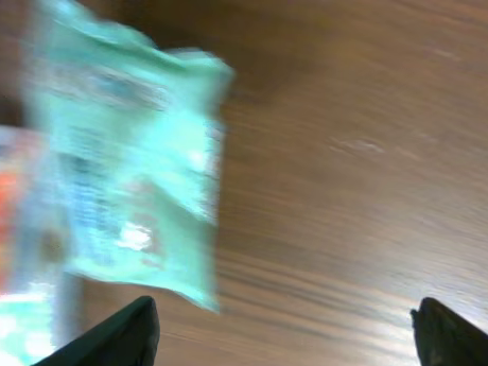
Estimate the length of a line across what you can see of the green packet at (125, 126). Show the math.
Actual size: about 10.4 cm
Opposite edges: (116, 281), (132, 29)
Apparent size = sqrt((132 - 116)^2 + (281 - 29)^2) = 253 px
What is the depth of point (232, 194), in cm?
17.2
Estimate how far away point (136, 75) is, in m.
0.13
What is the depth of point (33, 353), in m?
0.17
